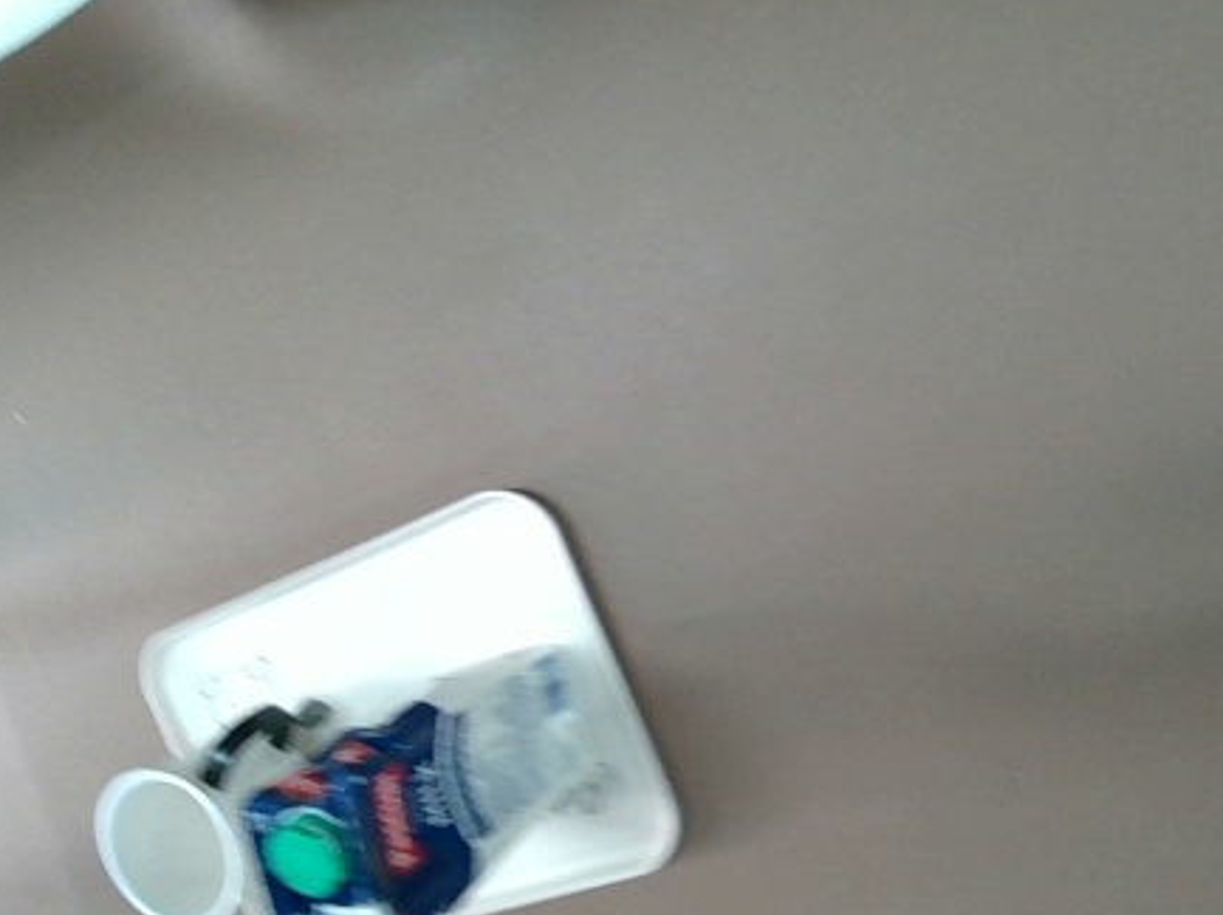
Operator: Does the green cap at (306, 854) measure narrower than 2 inches? (yes/no)
Robot: yes
Operator: If someone dragged the green cap at (306, 854) to the cup at (168, 820), would that drag bring the object closer to the camera or farther from it?
Robot: farther
Operator: In this wrist photo, which way must the cup at (168, 820) be shifted sideways to sit at the horizontal centre?
Robot: right
